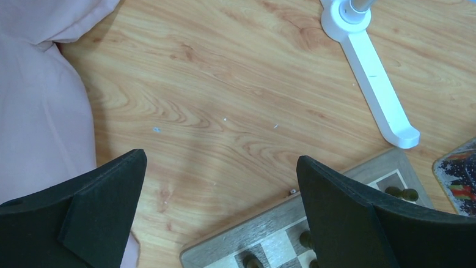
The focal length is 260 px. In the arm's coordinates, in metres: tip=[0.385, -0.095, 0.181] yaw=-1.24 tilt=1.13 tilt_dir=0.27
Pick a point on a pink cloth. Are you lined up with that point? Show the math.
Pink cloth: at (27, 135)
Going straight down, the gripper lands at: (203, 176)
Offset right in the picture ≈ -0.169 m
Offset up in the picture ≈ 0.029 m
Picture right, in the arm's axes = (cos(yaw), sin(yaw)) = (cos(-1.24), sin(-1.24)) = (0.325, -0.946)
Picture up, in the arm's axes = (-sin(yaw), cos(yaw)) = (0.946, 0.325)
Move = offset right × picture right + offset up × picture up = -0.169 × (0.325, -0.946) + 0.029 × (0.946, 0.325) = (-0.027, 0.169) m
Goal = tip + move = (0.385, -0.095) + (-0.027, 0.169) = (0.358, 0.074) m
Distance to move = √((-0.027)² + 0.169²) = 0.171 m
Lined up (within 0.02 m)? 0.171 ≥ 0.02, so no
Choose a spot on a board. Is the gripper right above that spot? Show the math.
Board: at (263, 236)
Going straight down, the gripper lands at: (203, 176)
Offset right in the picture ≈ 0.064 m
Offset up in the picture ≈ -0.062 m
Picture right, in the arm's axes = (cos(yaw), sin(yaw)) = (cos(-1.24), sin(-1.24)) = (0.325, -0.946)
Picture up, in the arm's axes = (-sin(yaw), cos(yaw)) = (0.946, 0.325)
Move = offset right × picture right + offset up × picture up = 0.064 × (0.325, -0.946) + (-0.062) × (0.946, 0.325) = (-0.038, -0.081) m
Goal = tip + move = (0.385, -0.095) + (-0.038, -0.081) = (0.347, -0.176) m
Distance to move = √((-0.038)² + (-0.081)²) = 0.089 m
Lined up (within 0.02 m)? 0.089 ≥ 0.02, so no
